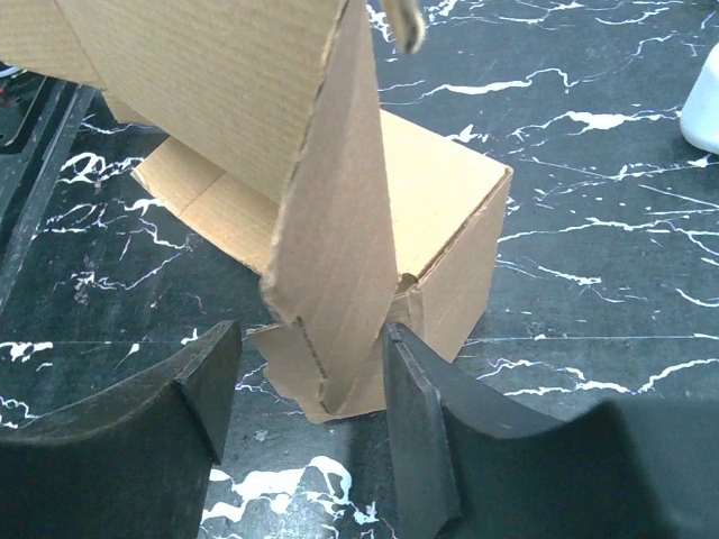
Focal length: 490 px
### fingertips past the paper box located at (244,73) after moving the gripper 5 cm forward? (yes/no)
yes

### Does shifting the paper box located at (244,73) leftward increase its distance from the gripper? (yes/no)
yes

